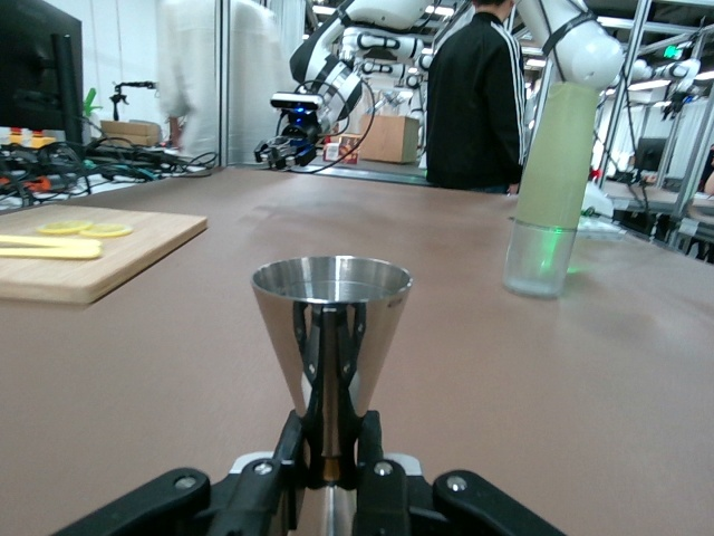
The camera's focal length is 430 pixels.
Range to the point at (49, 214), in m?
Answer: Depth: 0.589 m.
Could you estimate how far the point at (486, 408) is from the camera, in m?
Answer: Somewhere near 0.278 m.
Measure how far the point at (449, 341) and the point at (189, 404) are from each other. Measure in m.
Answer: Looks like 0.213 m.
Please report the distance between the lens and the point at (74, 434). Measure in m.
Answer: Looks like 0.218 m.
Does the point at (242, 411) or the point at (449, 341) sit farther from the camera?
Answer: The point at (449, 341) is farther.
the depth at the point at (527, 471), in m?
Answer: 0.225 m, roughly.
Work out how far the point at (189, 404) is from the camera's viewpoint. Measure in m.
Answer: Close to 0.251 m.
